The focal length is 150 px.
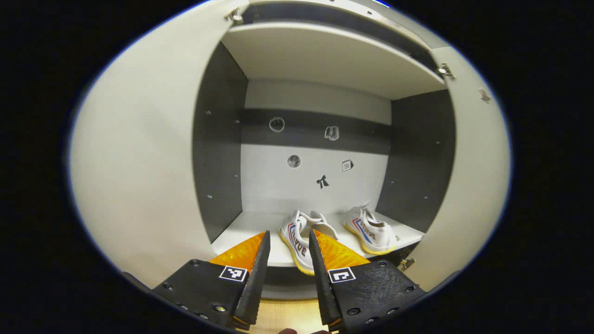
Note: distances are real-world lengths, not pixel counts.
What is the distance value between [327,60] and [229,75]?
0.695ft

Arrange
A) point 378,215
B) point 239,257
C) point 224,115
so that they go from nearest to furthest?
point 239,257 → point 224,115 → point 378,215

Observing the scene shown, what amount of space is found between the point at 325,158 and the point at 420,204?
0.305 metres

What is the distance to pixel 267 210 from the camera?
1.488 feet

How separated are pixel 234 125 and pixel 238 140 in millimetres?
59

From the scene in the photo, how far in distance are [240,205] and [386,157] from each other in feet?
1.616

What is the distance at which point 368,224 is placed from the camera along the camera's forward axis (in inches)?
9.32

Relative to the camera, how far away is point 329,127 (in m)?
0.389

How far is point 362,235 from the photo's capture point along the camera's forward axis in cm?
23.8

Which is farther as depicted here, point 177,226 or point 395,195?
point 395,195

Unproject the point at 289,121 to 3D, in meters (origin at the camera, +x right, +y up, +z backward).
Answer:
(-0.019, 0.145, -0.380)

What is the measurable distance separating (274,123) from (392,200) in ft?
1.449

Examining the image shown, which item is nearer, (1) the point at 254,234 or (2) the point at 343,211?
(1) the point at 254,234

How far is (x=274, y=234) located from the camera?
0.302 metres

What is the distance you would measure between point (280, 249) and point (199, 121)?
0.270m

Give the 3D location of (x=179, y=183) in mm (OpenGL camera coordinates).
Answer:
(-130, -18, -127)

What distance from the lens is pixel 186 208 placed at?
0.137 metres

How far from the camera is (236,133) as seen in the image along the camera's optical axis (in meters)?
0.337

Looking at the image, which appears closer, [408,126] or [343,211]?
[408,126]

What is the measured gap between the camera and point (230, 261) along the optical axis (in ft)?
0.253

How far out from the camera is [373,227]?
219 millimetres

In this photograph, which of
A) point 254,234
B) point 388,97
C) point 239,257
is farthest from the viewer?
point 388,97

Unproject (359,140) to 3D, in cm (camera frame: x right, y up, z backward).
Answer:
(18.8, 9.6, -40.2)
